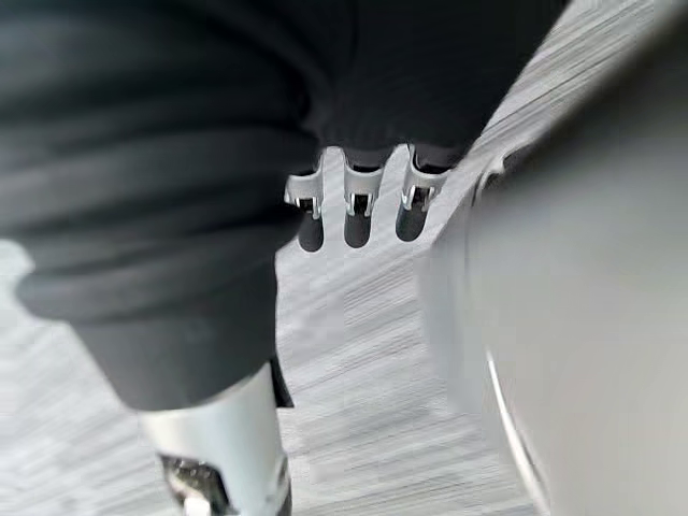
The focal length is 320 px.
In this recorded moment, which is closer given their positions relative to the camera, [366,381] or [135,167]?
[135,167]

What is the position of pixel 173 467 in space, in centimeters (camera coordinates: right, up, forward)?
(-3.4, -4.1, 6.8)

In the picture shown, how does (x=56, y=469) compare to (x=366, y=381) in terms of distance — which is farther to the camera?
(x=56, y=469)

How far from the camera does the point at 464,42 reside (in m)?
0.061

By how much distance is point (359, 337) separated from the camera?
2.209 feet

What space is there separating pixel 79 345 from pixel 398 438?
4.052ft

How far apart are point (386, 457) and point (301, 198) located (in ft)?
2.052

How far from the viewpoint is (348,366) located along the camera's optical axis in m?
0.679

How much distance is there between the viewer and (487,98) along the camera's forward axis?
0.078 metres

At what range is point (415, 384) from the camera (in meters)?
0.612

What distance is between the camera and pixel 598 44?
527 millimetres

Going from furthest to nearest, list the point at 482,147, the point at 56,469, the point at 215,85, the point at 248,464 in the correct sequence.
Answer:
the point at 56,469 → the point at 482,147 → the point at 248,464 → the point at 215,85

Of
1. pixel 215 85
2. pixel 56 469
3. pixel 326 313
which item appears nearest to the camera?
pixel 215 85

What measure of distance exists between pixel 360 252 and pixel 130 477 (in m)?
0.998

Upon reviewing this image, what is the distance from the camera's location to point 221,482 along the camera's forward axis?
0.067m

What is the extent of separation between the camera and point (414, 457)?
60.0 cm

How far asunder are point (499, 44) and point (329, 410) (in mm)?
712

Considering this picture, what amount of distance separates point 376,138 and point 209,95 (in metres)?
0.052

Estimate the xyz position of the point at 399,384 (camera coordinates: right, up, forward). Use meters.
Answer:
(0.121, -0.218, 0.627)

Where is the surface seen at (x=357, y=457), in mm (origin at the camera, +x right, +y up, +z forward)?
(42, -370, 650)

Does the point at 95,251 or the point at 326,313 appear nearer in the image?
the point at 95,251

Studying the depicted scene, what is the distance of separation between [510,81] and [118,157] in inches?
3.20

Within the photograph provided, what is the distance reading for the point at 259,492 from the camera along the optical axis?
7.1 cm
